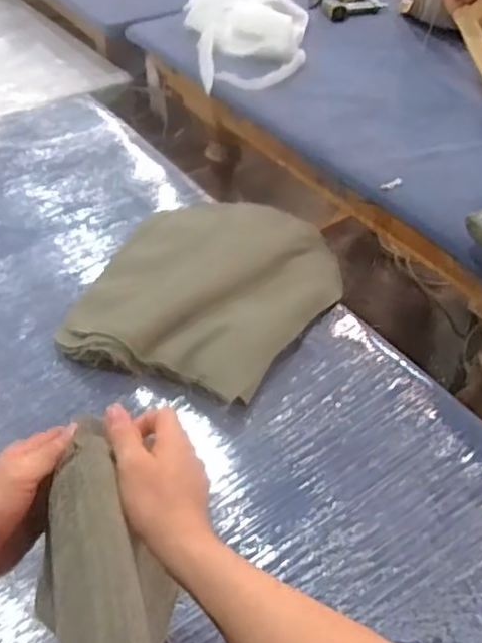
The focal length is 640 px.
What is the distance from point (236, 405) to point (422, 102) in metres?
1.02

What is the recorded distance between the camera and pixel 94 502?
46.2cm

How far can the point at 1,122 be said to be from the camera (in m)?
1.69

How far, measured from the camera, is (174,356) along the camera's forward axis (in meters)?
1.08

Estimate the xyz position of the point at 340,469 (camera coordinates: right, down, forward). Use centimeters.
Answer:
(15.7, 23.6, 99.4)

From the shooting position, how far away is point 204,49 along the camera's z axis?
5.739ft

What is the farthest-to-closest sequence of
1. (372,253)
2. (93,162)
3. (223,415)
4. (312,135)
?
(372,253) → (93,162) → (312,135) → (223,415)

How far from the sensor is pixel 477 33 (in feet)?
5.40

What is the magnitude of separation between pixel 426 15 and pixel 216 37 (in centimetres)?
58.1

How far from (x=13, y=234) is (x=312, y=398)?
759 millimetres

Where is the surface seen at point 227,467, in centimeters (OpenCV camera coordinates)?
(-2.2, 23.3, 99.3)

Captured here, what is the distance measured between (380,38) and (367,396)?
124.3 cm

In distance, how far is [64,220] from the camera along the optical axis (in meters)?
1.45

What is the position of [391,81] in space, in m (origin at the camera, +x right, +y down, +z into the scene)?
(0.400, -0.635, 1.736)

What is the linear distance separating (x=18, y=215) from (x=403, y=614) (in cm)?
113.3

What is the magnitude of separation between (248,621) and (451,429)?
28.64 inches

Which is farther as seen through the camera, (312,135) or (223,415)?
(312,135)

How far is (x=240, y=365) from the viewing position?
1075mm

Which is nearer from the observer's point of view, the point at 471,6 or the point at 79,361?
the point at 79,361

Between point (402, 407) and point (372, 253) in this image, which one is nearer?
point (402, 407)

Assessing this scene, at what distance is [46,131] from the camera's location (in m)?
1.67

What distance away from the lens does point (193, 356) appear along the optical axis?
42.57 inches

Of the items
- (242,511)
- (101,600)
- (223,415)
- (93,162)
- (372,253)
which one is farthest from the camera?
(372,253)
